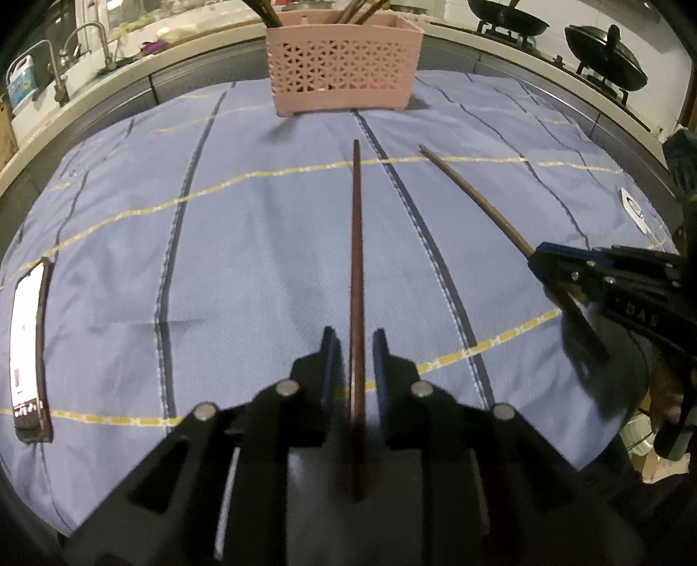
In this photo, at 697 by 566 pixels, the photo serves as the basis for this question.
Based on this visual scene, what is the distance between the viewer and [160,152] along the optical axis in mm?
203

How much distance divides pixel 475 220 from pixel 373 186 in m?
0.08

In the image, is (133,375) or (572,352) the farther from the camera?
(572,352)

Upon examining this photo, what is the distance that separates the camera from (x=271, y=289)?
13.5 cm

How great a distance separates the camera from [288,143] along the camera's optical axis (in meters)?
0.21

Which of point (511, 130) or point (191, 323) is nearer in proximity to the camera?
point (191, 323)

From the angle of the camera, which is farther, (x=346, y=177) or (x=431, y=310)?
(x=346, y=177)

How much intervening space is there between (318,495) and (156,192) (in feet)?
0.77

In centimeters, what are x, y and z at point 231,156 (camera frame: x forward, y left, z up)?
(19.6, 10.3, 10.2)

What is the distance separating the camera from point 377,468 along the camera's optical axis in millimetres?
95

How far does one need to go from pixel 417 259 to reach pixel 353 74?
209 millimetres

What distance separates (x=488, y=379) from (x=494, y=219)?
0.382 ft

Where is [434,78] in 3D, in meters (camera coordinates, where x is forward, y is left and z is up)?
(0.385, -0.151, 0.369)

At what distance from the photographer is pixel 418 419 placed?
6.8cm

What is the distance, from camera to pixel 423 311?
136mm

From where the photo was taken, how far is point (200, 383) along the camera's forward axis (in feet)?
0.35

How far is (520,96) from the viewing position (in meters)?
0.40

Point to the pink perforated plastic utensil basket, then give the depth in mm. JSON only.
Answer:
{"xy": [343, 65], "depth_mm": 206}

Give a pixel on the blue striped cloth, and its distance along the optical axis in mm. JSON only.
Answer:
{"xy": [261, 243], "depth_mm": 150}
